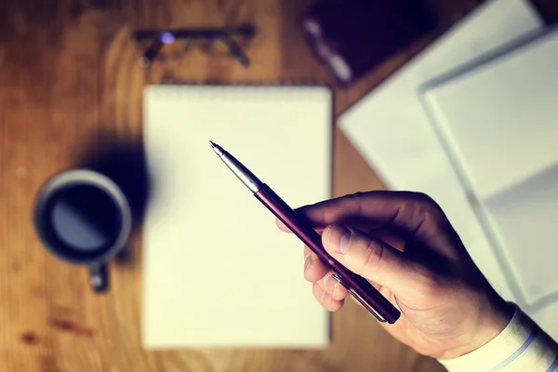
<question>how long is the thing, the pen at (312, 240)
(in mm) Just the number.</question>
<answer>145</answer>
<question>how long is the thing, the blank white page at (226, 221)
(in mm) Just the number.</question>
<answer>180</answer>
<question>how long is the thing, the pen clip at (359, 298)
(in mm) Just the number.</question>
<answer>41</answer>
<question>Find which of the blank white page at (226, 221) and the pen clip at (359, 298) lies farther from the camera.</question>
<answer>blank white page</answer>
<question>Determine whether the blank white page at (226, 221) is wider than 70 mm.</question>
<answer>Yes.</answer>
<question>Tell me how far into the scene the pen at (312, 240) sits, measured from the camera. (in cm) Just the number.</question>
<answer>49.8</answer>
